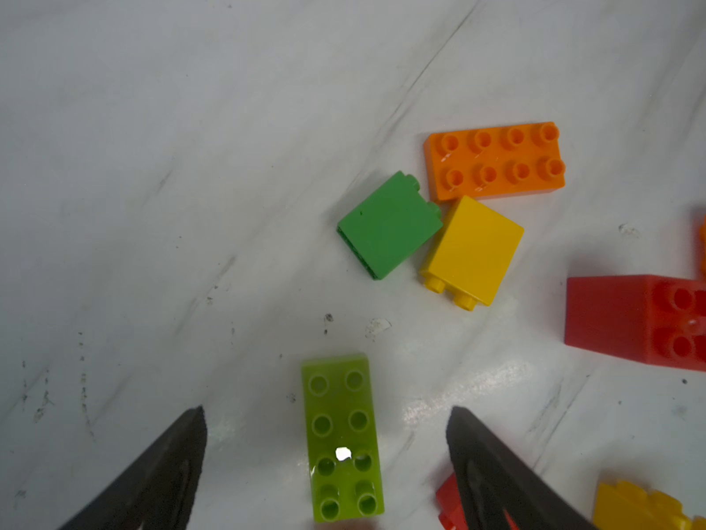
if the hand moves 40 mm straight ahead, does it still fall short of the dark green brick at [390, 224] Yep.
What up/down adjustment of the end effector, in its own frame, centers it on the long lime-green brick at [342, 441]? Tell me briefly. Move the gripper 38 mm down.
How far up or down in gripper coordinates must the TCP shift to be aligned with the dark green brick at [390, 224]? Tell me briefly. It's 40 mm up.
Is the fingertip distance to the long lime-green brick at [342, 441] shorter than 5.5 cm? Yep.
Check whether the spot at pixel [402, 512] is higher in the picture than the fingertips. Nope.
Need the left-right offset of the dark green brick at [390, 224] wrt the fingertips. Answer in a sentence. The side-to-side move that centers the gripper on the dark green brick at [390, 224] is 28 mm right.
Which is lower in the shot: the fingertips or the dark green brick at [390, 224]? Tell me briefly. In the shot, the fingertips appear lower than the dark green brick at [390, 224].
